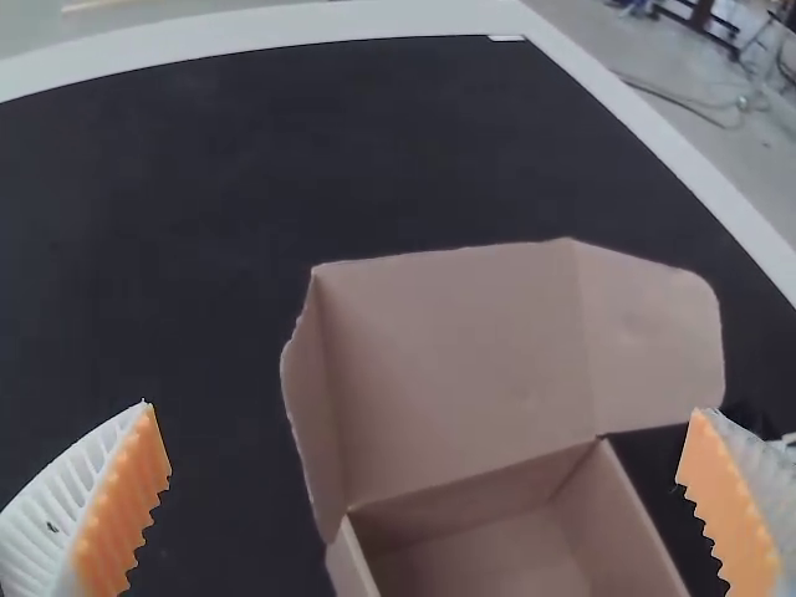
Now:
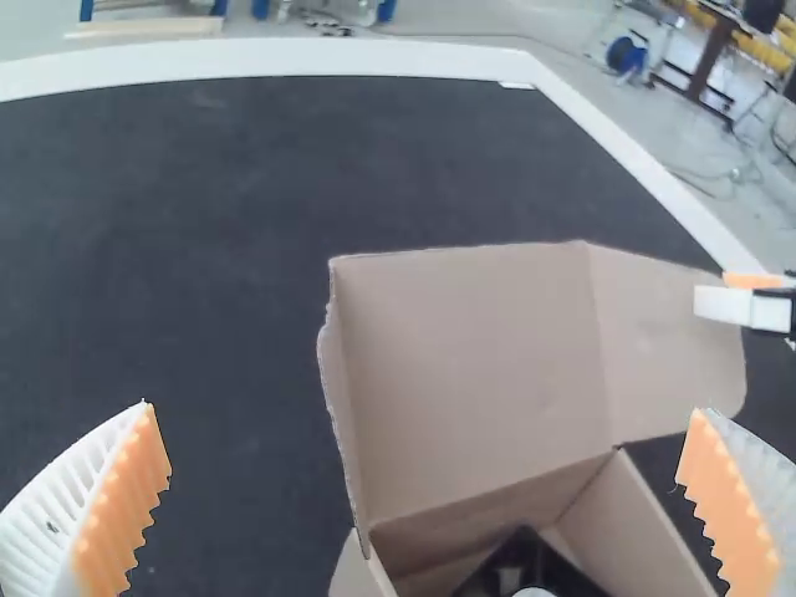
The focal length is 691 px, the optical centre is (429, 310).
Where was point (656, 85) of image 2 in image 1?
[659, 15]
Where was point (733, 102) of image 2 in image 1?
[738, 31]
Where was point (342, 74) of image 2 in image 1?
[328, 42]
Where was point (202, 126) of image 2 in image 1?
[188, 112]
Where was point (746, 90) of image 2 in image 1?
[750, 18]
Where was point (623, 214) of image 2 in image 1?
[616, 168]
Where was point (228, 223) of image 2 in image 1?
[216, 213]
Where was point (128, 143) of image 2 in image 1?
[116, 138]
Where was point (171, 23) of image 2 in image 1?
out of view
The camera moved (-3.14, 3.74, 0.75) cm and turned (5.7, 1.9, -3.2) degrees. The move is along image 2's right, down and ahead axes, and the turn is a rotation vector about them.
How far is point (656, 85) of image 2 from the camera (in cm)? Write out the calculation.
Same point in image 1: (659, 15)
Lens distortion: too large to triangulate
Depth by eye ≈ 416.7 cm
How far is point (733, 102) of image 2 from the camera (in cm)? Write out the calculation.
Same point in image 1: (738, 31)
Lens distortion: too large to triangulate
Depth by eye ≈ 436.0 cm
